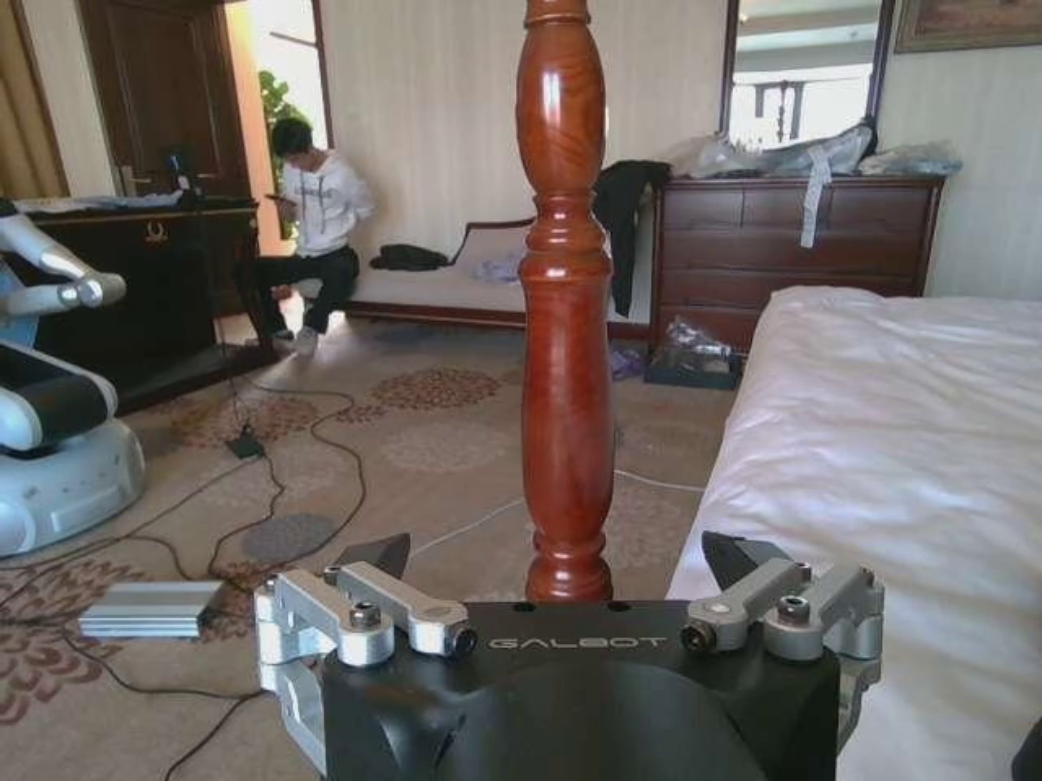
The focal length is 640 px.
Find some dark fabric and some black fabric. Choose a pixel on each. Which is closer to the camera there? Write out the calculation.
Dark fabric: at (621, 186), depth ≈ 272.7 cm
Black fabric: at (396, 256), depth ≈ 387.0 cm
Compare the depths: 272.7 < 387.0
Closer: dark fabric
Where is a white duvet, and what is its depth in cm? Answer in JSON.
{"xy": [884, 438], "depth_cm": 68.6}
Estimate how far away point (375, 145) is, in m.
3.986
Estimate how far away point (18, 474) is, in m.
1.603
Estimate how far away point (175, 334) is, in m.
3.030
